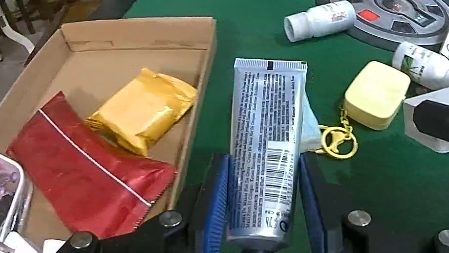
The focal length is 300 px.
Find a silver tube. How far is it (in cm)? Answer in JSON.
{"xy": [267, 87], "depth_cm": 13.9}
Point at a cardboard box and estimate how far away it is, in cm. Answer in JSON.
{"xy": [88, 60], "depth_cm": 31.1}
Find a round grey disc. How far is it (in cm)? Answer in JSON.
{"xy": [397, 10], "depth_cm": 38.3}
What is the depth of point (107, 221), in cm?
15.1
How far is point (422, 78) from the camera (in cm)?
25.4
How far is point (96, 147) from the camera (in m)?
0.186
